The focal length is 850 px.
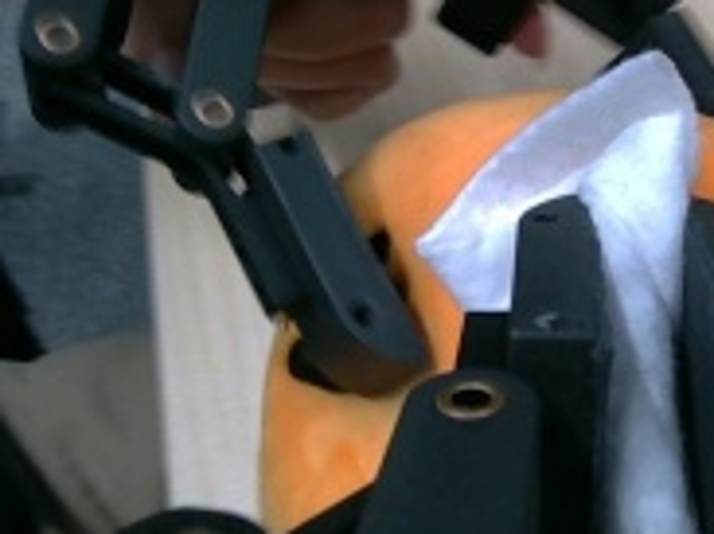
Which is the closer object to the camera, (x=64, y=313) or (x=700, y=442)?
(x=700, y=442)

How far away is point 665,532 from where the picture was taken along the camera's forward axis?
0.075 metres

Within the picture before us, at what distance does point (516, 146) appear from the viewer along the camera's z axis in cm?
10.9

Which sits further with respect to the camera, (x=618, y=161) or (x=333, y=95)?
(x=333, y=95)

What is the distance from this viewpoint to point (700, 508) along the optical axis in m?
0.076

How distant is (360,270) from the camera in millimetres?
126

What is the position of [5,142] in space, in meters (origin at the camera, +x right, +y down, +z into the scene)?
(-0.525, -0.196, 1.436)

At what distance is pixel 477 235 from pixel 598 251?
0.078 ft

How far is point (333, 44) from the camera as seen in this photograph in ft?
0.625

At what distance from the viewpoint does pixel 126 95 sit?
14.5 centimetres

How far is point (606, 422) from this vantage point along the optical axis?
79 mm

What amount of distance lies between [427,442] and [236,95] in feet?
0.274

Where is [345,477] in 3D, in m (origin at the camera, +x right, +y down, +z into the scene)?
(-0.001, 0.025, 0.105)

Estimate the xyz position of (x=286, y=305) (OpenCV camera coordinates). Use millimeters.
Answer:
(-10, 6, 132)

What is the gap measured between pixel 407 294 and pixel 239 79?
1.75 inches

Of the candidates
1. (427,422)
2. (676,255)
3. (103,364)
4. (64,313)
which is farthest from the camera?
(64,313)

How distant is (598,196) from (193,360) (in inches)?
6.54

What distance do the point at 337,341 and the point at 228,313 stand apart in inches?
5.10

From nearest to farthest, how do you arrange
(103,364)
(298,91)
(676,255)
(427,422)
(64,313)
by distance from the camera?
(427,422) → (676,255) → (298,91) → (103,364) → (64,313)

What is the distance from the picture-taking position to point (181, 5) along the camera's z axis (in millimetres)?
169

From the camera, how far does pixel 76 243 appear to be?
126.4 cm

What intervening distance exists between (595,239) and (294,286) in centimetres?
5.6

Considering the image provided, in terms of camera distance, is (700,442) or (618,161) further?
(618,161)
